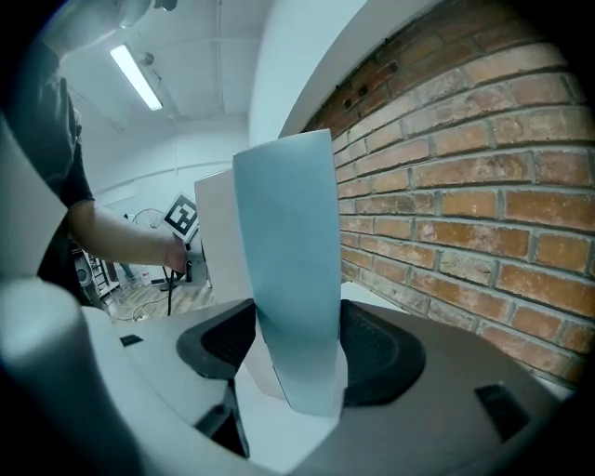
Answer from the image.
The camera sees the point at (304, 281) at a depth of 3.0 inches.
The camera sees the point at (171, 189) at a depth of 77.5 inches.
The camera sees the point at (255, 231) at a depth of 2.9 inches.
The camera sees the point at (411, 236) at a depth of 10.8 inches.
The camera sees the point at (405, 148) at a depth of 9.5 inches.
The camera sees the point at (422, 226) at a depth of 9.7 inches.
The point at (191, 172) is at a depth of 81.3 inches.
